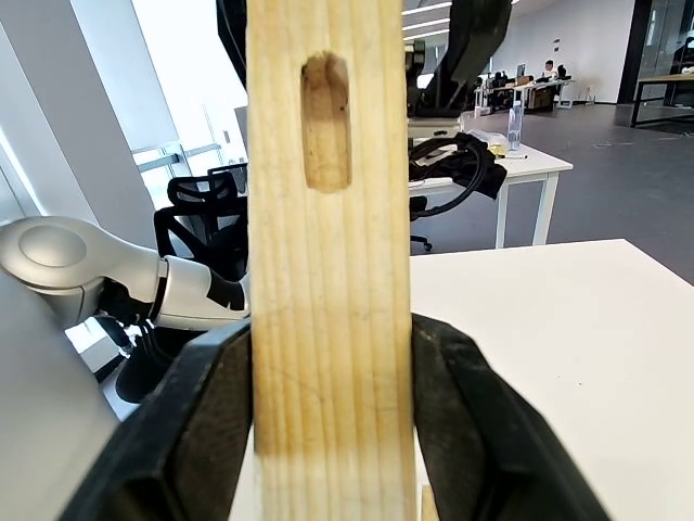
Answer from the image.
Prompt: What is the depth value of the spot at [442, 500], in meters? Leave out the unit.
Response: 0.070

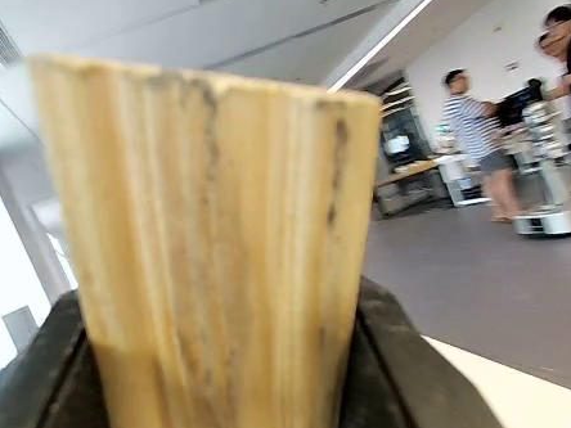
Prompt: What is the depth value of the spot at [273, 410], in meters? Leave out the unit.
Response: 0.067

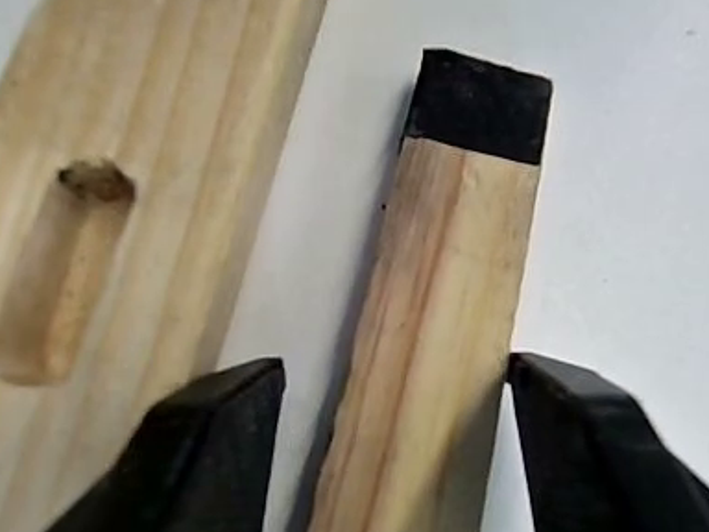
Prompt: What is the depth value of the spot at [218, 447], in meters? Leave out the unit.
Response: 0.073

